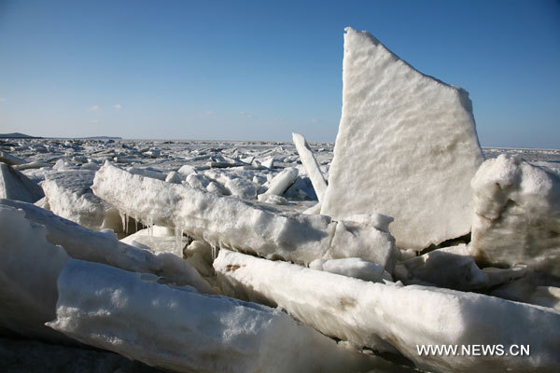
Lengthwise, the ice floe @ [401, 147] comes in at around 1.53m.
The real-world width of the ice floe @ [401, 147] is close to 1.06m.
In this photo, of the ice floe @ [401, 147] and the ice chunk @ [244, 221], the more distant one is the ice floe.
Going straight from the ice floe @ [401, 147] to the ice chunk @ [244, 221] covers 1.30m.
